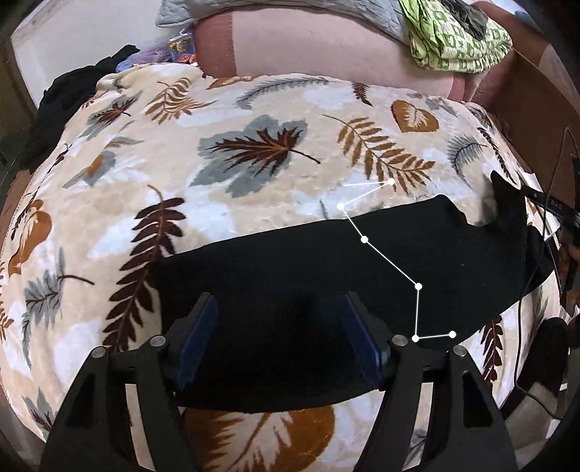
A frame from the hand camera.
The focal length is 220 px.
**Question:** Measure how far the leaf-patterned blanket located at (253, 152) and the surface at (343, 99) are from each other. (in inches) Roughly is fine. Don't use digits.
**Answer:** nine inches

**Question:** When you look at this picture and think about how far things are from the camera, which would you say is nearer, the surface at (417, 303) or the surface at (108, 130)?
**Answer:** the surface at (417, 303)

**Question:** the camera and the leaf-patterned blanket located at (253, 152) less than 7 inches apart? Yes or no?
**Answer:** no

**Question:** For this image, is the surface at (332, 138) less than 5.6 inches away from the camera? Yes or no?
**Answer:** no

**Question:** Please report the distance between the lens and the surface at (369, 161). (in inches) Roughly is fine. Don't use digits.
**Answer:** ten inches

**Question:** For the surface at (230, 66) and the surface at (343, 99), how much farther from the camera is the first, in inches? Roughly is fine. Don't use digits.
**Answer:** two inches

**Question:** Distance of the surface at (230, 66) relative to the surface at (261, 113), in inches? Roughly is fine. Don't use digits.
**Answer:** ten inches

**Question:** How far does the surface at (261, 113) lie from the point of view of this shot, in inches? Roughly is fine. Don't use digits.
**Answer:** twelve inches

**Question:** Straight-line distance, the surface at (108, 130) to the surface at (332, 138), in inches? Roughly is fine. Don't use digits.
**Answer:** sixteen inches

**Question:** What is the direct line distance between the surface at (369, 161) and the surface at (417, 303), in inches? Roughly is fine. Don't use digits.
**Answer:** seven inches

